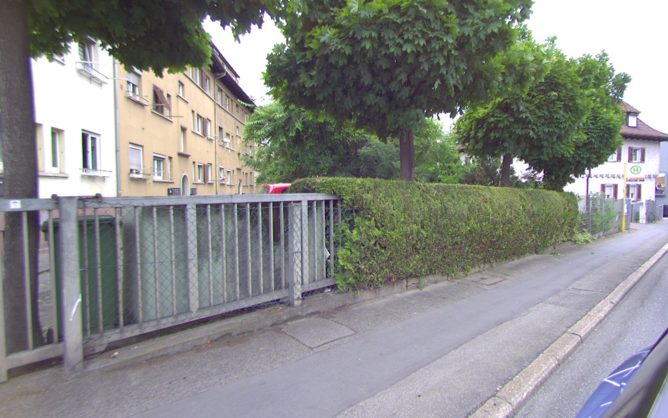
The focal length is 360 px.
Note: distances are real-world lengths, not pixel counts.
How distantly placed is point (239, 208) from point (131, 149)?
1251 cm

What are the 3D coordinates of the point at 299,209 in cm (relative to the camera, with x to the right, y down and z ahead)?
(-38, 0, 387)

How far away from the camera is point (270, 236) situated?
12.8 feet

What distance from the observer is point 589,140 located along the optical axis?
10453 millimetres

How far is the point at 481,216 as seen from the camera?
21.7 ft

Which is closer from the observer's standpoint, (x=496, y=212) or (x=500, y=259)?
(x=496, y=212)

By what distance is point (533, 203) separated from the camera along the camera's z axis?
331 inches

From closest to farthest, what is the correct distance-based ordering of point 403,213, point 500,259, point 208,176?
point 403,213 → point 500,259 → point 208,176

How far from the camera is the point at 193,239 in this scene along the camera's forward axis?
3211 mm

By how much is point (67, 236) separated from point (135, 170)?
491 inches

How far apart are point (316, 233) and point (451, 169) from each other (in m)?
11.9

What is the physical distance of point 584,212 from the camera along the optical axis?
1251 centimetres

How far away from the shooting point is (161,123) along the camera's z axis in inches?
650

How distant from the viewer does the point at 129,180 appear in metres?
13.4

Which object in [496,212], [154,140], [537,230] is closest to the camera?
[496,212]

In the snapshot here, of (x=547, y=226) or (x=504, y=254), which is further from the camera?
(x=547, y=226)

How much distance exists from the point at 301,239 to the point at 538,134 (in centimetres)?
644

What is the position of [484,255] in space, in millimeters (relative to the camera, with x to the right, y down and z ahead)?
(2925, 866, 7014)

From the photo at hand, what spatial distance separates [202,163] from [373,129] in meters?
19.5

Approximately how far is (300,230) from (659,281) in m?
7.14

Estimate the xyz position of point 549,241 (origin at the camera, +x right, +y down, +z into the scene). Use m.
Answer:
(5.78, 0.82, 9.69)

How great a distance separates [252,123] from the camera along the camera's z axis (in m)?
12.8

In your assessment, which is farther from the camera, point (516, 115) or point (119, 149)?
point (119, 149)
